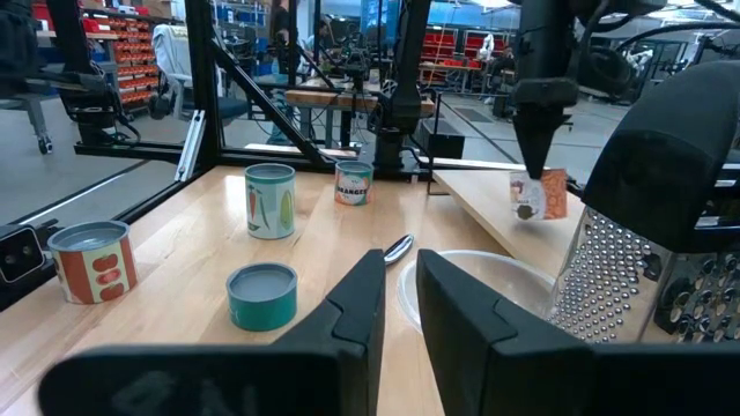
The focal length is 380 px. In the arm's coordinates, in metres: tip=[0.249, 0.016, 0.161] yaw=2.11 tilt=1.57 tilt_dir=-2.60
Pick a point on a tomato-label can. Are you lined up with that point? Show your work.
Tomato-label can: pixel (94, 260)
Spot straight below the gripper: below the picture
Offset right in the picture: about -0.255 m
Offset up in the picture: about 0.205 m
Picture right, in the arm's axes = (cos(yaw), sin(yaw)) = (cos(2.11), sin(2.11)) = (-0.513, 0.858)
Picture up, in the arm's axes = (-sin(yaw), cos(yaw)) = (-0.858, -0.513)
Move = offset right * picture right + offset up * picture up = -0.255 * (-0.513, 0.858) + 0.205 * (-0.858, -0.513) = (-0.045, -0.324) m
New position = tip + move = (0.249, 0.016) + (-0.045, -0.324) = (0.204, -0.308) m
Distance to move = sqrt((-0.045)^2 + (-0.324)^2) = 0.327 m
Lined up (within 0.02 m)? 0.327 >= 0.02, so no
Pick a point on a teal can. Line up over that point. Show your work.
Teal can: pixel (263, 296)
Spot straight below the gripper: below the picture
Offset right in the picture: about -0.099 m
Offset up in the picture: about 0.198 m
Picture right, in the arm's axes = (cos(yaw), sin(yaw)) = (cos(2.11), sin(2.11)) = (-0.513, 0.858)
Picture up, in the arm's axes = (-sin(yaw), cos(yaw)) = (-0.858, -0.513)
Move = offset right * picture right + offset up * picture up = -0.099 * (-0.513, 0.858) + 0.198 * (-0.858, -0.513) = (-0.119, -0.187) m
New position = tip + move = (0.249, 0.016) + (-0.119, -0.187) = (0.130, -0.171) m
Distance to move = sqrt((-0.119)^2 + (-0.187)^2) = 0.222 m
Already lined up (within 0.02 m)? 0.222 >= 0.02, so no
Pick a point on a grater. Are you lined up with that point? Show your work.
Grater: pixel (648, 231)
Spot straight below the gripper: below the picture
Offset right in the picture: about 0.111 m
Offset up in the picture: about 0.051 m
Picture right, in the arm's axes = (cos(yaw), sin(yaw)) = (cos(2.11), sin(2.11)) = (-0.513, 0.858)
Picture up, in the arm's axes = (-sin(yaw), cos(yaw)) = (-0.858, -0.513)
Move = offset right * picture right + offset up * picture up = 0.111 * (-0.513, 0.858) + 0.051 * (-0.858, -0.513) = (-0.101, 0.069) m
New position = tip + move = (0.249, 0.016) + (-0.101, 0.069) = (0.148, 0.085) m
Distance to move = sqrt((-0.101)^2 + 0.069^2) = 0.122 m
Lined up (within 0.02 m)? 0.122 >= 0.02, so no
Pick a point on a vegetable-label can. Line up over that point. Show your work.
Vegetable-label can: pixel (269, 199)
Spot straight below the gripper: below the picture
Offset right in the picture: about -0.128 m
Offset up in the picture: about 0.348 m
Picture right, in the arm's axes = (cos(yaw), sin(yaw)) = (cos(2.11), sin(2.11)) = (-0.513, 0.858)
Picture up, in the arm's axes = (-sin(yaw), cos(yaw)) = (-0.858, -0.513)
Move = offset right * picture right + offset up * picture up = -0.128 * (-0.513, 0.858) + 0.348 * (-0.858, -0.513) = (-0.233, -0.288) m
New position = tip + move = (0.249, 0.016) + (-0.233, -0.288) = (0.016, -0.272) m
Distance to move = sqrt((-0.233)^2 + (-0.288)^2) = 0.370 m
Already lined up (within 0.02 m)? 0.370 >= 0.02, so no
